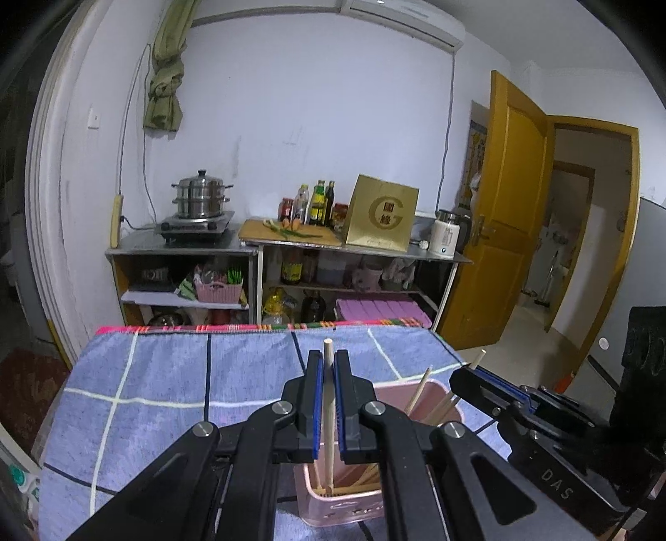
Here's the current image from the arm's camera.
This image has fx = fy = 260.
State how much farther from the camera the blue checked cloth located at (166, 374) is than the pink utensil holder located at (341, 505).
17.6 centimeters
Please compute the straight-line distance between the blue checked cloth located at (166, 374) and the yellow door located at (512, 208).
183.8 centimeters
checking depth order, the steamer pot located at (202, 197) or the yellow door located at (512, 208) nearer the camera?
the steamer pot
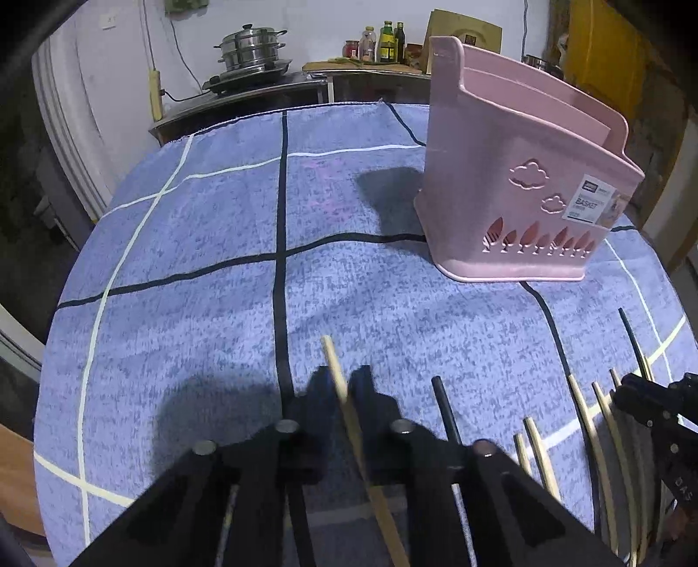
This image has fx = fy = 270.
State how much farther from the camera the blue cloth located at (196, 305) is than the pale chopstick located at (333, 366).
2.3 centimeters
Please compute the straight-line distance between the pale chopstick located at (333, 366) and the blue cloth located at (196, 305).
9.5 centimeters
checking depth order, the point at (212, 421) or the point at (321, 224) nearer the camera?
the point at (212, 421)
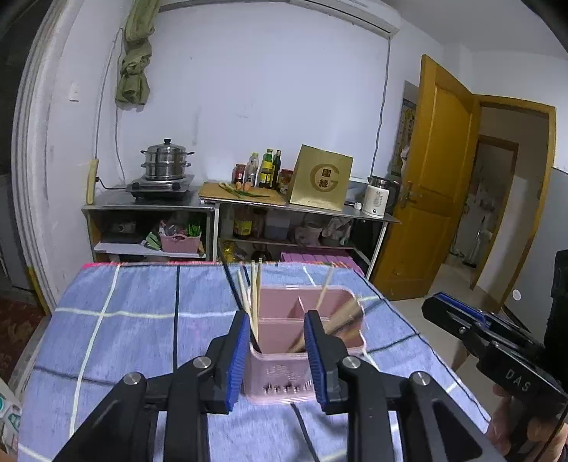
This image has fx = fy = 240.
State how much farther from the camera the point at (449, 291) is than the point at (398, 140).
48.1 centimeters
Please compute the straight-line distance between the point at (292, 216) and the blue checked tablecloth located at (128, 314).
135.7 centimeters
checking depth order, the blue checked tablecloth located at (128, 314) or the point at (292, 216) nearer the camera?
the blue checked tablecloth located at (128, 314)
